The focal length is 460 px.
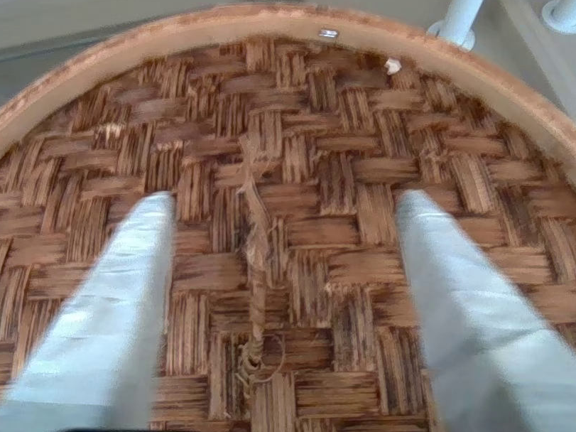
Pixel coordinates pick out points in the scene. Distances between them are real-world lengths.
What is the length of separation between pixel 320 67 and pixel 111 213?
0.107 meters

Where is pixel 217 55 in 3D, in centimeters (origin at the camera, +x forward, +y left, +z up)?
(20.3, 3.2, 7.2)

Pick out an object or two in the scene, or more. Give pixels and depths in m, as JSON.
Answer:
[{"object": "lid", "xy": [290, 133], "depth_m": 0.180}]

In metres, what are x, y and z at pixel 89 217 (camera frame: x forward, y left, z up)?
(0.163, 0.073, -0.001)

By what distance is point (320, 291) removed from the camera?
5.91 inches

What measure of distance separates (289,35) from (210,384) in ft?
0.498

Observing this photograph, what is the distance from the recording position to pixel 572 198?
6.74 inches

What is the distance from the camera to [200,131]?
181mm

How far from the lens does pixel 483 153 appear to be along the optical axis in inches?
7.05

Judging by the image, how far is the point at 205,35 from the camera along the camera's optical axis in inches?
8.08

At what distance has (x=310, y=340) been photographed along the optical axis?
0.144 m

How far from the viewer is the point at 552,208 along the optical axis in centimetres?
16.9

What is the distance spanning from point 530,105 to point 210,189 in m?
0.126

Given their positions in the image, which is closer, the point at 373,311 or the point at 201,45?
the point at 373,311

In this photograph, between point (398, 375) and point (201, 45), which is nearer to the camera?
point (398, 375)

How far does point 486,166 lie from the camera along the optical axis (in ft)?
0.577

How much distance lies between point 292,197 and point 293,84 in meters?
0.056
